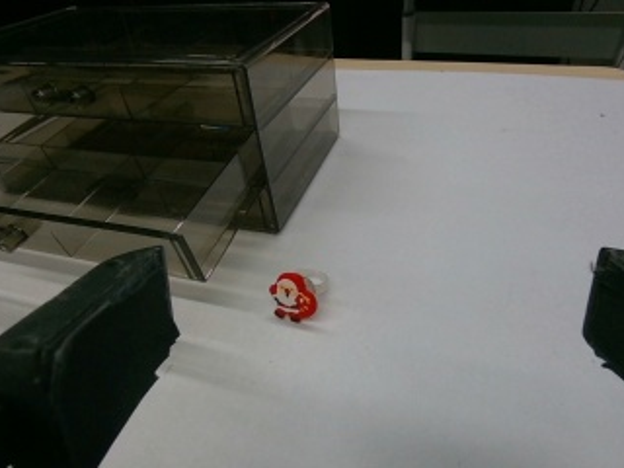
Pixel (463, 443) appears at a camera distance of 16.0 centimeters.
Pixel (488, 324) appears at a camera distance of 20.0 centimeters.
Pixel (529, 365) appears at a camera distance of 18.1 centimeters.
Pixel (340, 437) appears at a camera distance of 16.8 centimeters.
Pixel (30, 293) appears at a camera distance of 25.5 centimeters.
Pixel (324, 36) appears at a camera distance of 29.8 centimeters.
